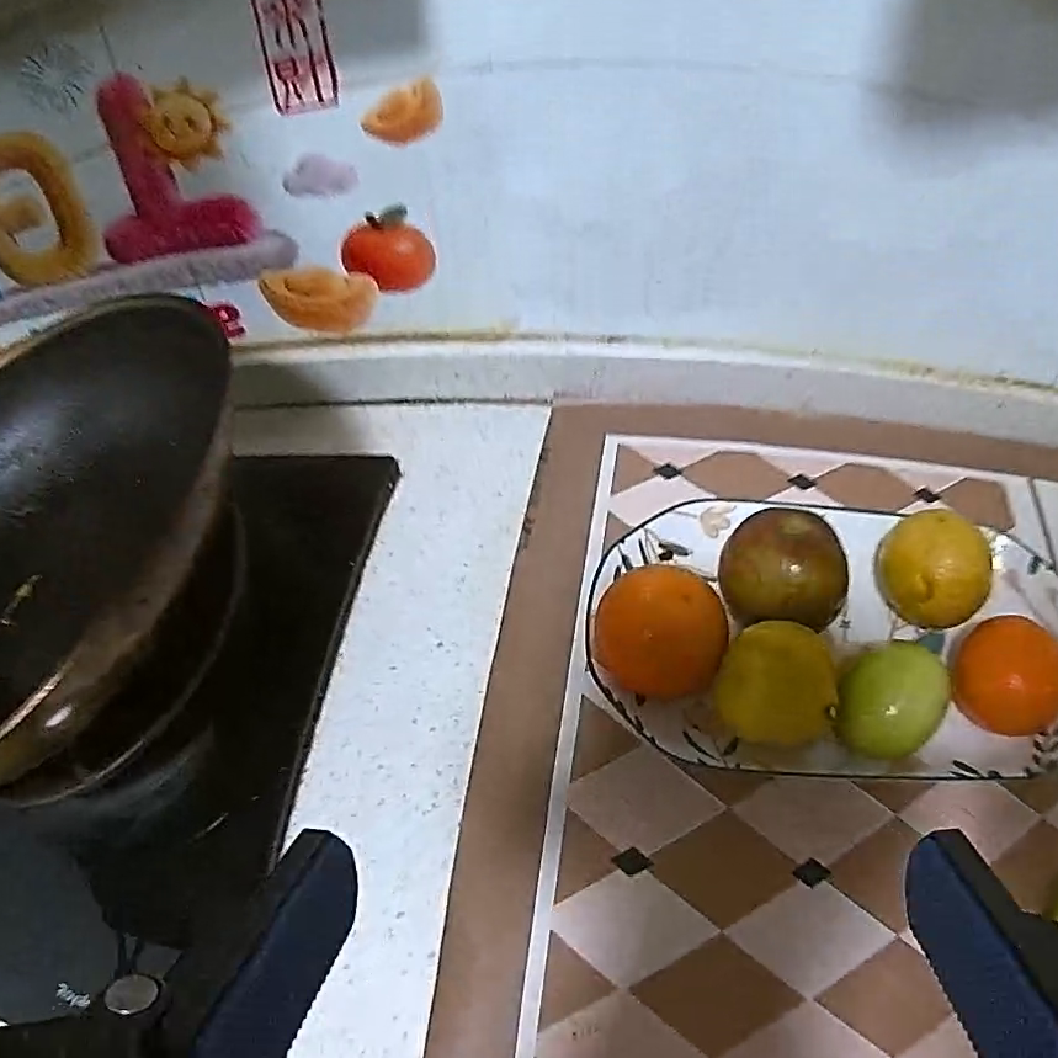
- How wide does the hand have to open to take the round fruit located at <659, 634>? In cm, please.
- 6.2 cm.
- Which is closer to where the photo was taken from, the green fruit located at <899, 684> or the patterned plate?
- The green fruit.
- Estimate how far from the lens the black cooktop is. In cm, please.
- 30.3 cm.
